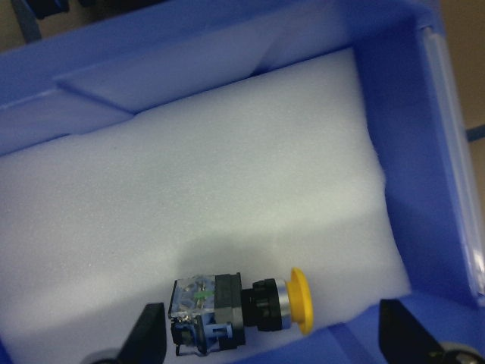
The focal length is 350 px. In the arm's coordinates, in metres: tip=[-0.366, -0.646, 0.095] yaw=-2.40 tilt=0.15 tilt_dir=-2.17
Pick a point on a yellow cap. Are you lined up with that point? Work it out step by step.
Yellow cap: pixel (297, 287)
Spot straight below the gripper: (257, 284)
Error right in the image: about 0.021 m
Error up in the image: about -0.001 m
Image right, in the arm's axes = (cos(yaw), sin(yaw)) = (cos(-2.40), sin(-2.40)) = (-0.737, -0.675)
Image up, in the arm's axes = (-sin(yaw), cos(yaw)) = (0.675, -0.737)
Move = error right * image right + error up * image up = 0.021 * (-0.737, -0.675) + (-0.001) * (0.675, -0.737) = (-0.016, -0.013) m
New position = tip + move = (-0.366, -0.646) + (-0.016, -0.013) = (-0.382, -0.659) m
Length of the move = sqrt((-0.016)^2 + (-0.013)^2) = 0.021 m
Lined up (within 0.02 m)? 0.021 >= 0.02, so no
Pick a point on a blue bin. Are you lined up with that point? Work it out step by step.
Blue bin: pixel (115, 68)
Spot straight below the gripper: (257, 284)
Error right in the image: about -0.054 m
Error up in the image: about 0.097 m
Image right, in the arm's axes = (cos(yaw), sin(yaw)) = (cos(-2.40), sin(-2.40)) = (-0.737, -0.675)
Image up, in the arm's axes = (-sin(yaw), cos(yaw)) = (0.675, -0.737)
Move = error right * image right + error up * image up = -0.054 * (-0.737, -0.675) + 0.097 * (0.675, -0.737) = (0.105, -0.035) m
New position = tip + move = (-0.366, -0.646) + (0.105, -0.035) = (-0.261, -0.681) m
Length of the move = sqrt(0.105^2 + (-0.035)^2) = 0.111 m
Lined up (within 0.02 m)? 0.111 >= 0.02, so no
